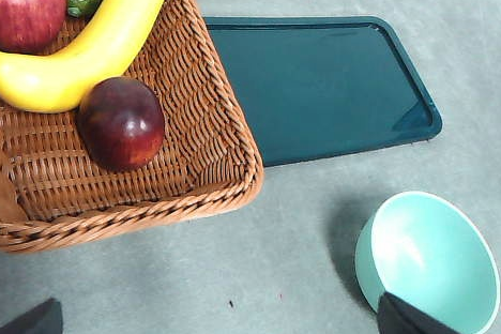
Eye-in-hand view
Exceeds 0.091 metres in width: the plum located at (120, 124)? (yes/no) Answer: no
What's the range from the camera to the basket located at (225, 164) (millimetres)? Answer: 363 millimetres
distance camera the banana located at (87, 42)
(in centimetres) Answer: 35.2 centimetres
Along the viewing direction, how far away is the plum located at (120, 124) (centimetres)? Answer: 31.9 centimetres
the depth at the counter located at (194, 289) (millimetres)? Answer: 359 millimetres
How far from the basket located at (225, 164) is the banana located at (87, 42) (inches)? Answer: 5.2 inches
